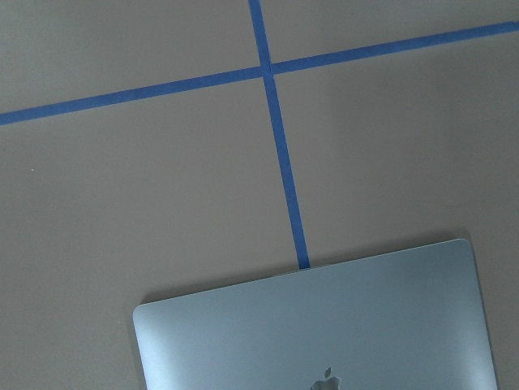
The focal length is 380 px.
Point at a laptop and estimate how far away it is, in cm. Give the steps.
Location: (388, 321)
Opposite edges: (145, 374), (483, 313)
Size in pixels = sqrt((483 - 145)**2 + (374 - 313)**2) = 343 px
Physical size ~ 31.3 cm
Distance = focal length * physical size / size in pixels = 380 * 31.3 / 343 = 34.7 cm
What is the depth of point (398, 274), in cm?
34.2
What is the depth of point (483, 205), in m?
0.350
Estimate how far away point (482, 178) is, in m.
0.350
